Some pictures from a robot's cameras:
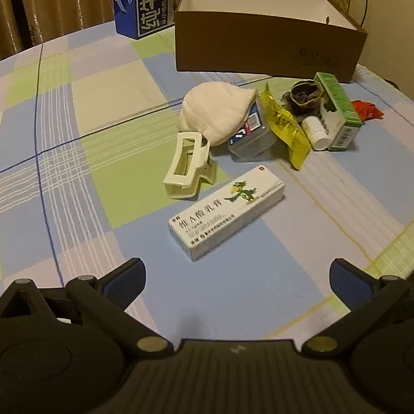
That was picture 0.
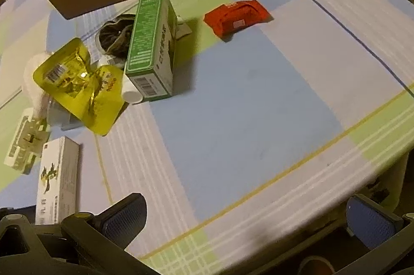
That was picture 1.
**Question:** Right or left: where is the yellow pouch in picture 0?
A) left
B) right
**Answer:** B) right

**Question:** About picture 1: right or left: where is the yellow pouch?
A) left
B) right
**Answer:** A) left

